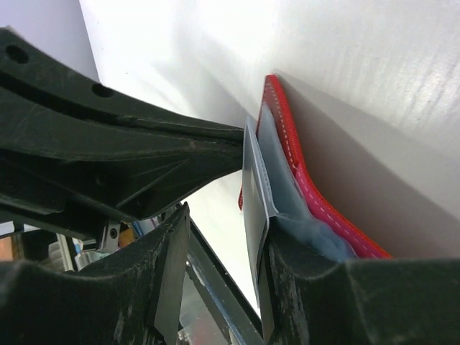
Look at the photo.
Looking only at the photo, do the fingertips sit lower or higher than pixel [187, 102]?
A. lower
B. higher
A.
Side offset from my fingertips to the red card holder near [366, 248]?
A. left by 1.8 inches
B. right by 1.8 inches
B.
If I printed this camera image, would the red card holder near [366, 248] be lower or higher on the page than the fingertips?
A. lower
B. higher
A.
